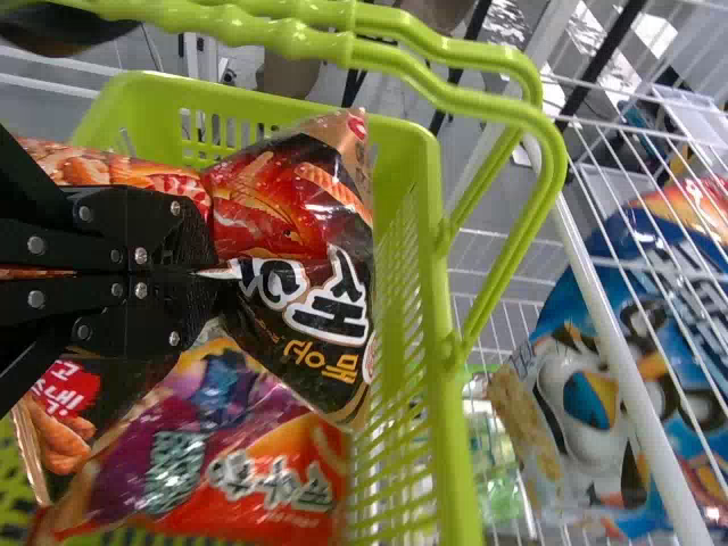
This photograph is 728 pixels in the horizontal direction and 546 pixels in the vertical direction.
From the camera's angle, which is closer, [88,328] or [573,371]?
[88,328]

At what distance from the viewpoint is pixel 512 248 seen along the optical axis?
0.194 metres

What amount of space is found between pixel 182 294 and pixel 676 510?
0.224m

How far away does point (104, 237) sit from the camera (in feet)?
0.384

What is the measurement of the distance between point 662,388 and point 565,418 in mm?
92

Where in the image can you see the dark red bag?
(67,427)

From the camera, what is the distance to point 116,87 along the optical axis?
35.8cm

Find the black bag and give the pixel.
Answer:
(323, 314)

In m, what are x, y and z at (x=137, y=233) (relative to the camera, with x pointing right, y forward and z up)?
(-0.066, 0.127, 0.010)

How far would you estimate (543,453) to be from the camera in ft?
1.430

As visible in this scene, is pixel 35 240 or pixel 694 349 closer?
pixel 35 240

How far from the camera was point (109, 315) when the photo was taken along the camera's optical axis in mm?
118

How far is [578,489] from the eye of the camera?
396 millimetres

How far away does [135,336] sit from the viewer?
0.421 ft

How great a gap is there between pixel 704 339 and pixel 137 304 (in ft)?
1.267

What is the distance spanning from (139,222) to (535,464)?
0.447 meters

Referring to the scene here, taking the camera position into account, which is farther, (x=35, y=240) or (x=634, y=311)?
(x=634, y=311)

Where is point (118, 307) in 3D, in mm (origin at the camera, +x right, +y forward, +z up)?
(-68, 121, -10)

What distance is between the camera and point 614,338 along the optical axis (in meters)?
0.240

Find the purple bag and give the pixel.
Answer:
[206,455]
